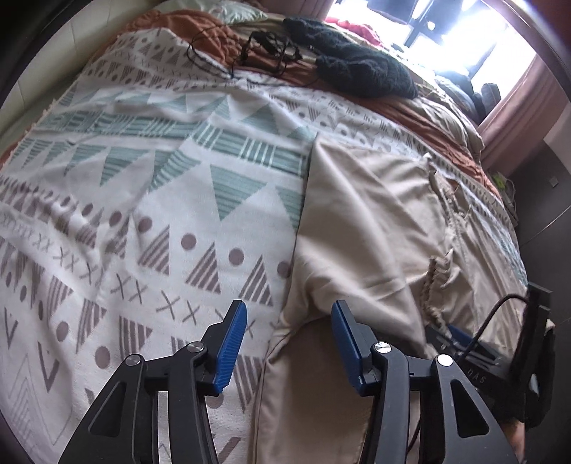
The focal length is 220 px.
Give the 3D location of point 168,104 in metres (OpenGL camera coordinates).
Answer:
(-0.198, 0.241, -0.270)

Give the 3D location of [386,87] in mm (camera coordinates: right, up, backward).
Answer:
(301, 484, -480)

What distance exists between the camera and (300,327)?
171 mm

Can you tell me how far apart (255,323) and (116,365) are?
11.9cm

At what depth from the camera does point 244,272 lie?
0.618ft

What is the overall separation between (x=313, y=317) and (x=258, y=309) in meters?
0.046

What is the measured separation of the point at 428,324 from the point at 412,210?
0.192 m

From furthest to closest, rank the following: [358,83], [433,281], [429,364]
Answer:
[358,83] → [433,281] → [429,364]

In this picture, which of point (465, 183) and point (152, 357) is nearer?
point (152, 357)

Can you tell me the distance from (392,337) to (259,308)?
0.111 metres

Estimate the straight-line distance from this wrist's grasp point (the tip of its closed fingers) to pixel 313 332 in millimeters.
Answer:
60

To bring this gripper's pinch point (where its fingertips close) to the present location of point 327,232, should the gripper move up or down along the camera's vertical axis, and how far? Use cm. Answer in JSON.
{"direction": "up", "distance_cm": 5.1}

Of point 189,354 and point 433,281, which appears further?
point 433,281

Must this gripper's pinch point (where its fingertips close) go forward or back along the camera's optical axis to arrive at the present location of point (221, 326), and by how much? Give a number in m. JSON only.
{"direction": "back", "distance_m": 0.037}

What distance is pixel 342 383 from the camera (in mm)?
157

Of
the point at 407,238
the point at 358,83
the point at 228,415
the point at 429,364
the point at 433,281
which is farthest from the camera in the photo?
the point at 358,83

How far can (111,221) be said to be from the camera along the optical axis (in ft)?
0.531

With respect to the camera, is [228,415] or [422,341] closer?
[228,415]

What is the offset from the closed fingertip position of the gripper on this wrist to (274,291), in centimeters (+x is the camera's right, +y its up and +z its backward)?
(-1.0, -0.3, -5.8)

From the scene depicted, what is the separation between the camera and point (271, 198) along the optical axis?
0.239 m

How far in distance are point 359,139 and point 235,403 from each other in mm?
466

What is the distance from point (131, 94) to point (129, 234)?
334mm

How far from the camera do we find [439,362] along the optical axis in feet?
0.202

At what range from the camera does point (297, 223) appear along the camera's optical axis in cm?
23.4

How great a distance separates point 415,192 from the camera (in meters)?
0.342

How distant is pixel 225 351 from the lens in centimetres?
7.9

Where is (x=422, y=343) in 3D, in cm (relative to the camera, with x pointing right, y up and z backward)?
(11.5, -8.0, -14.7)
